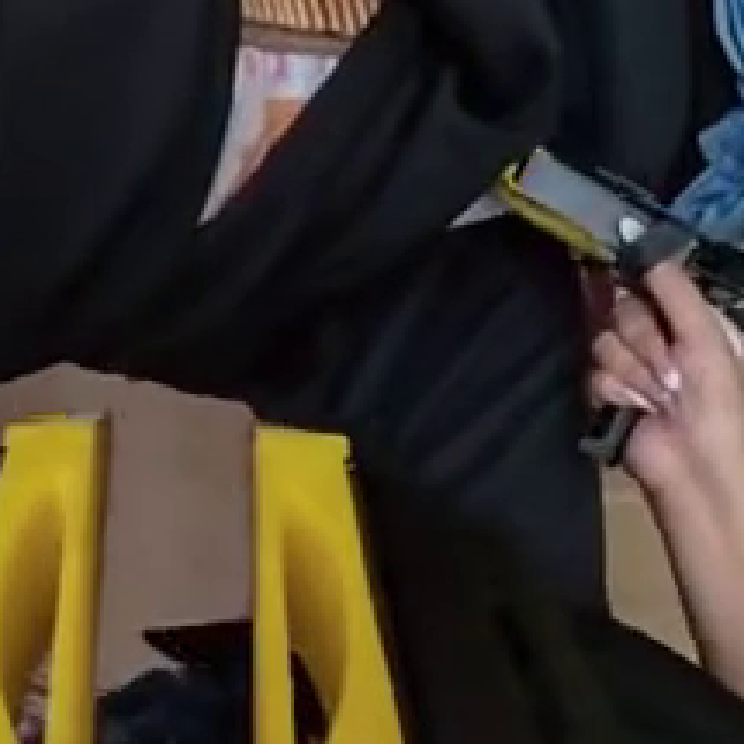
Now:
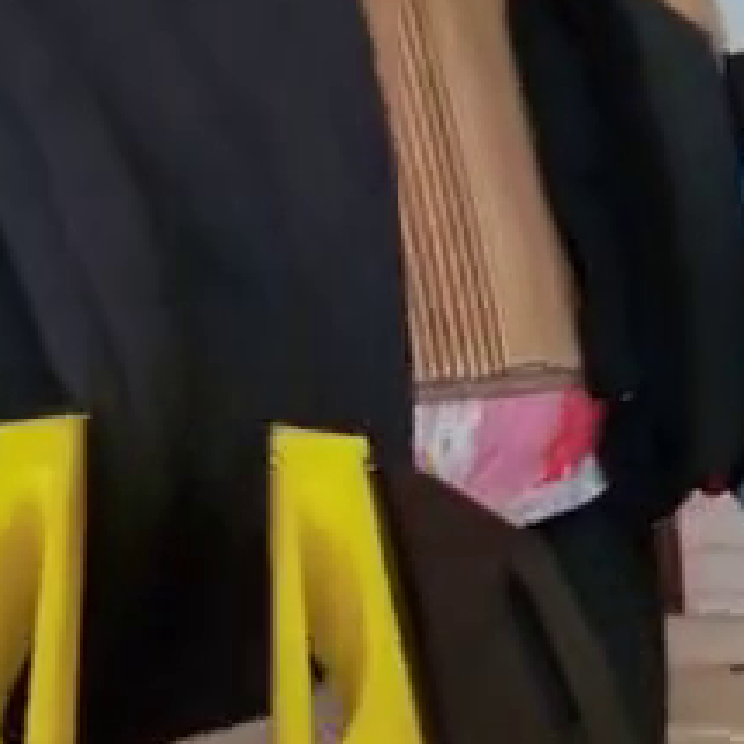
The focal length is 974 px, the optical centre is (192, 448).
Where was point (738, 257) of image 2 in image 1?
out of view
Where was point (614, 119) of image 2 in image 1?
out of view
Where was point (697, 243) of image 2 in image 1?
out of view
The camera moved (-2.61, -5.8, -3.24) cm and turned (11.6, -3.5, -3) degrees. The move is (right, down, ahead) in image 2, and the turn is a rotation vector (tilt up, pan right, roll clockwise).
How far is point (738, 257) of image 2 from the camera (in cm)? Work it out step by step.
In image 1: out of view, so can't triangulate
Estimated depth ≈ 62.5 cm
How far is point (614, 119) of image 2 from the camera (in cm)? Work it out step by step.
In image 1: out of view, so can't triangulate
Estimated depth ≈ 54.6 cm
